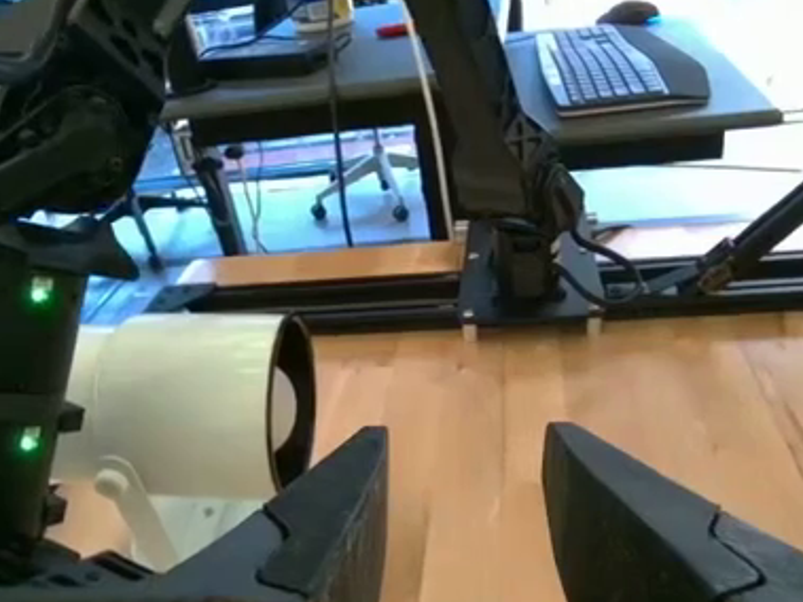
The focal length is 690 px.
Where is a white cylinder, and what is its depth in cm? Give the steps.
Pixel: (187, 382)
Endpoints: (181, 495), (189, 315)
Span in the image = √((189 - 181)² + (495 - 315)²) = 180 px
Actual span ≈ 9.8 cm
Depth = focal length · actual span / span in the image = 690 · 9.8 / 180 = 37.6 cm
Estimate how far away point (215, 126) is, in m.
0.89
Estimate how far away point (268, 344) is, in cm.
36.3
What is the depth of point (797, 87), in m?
3.14
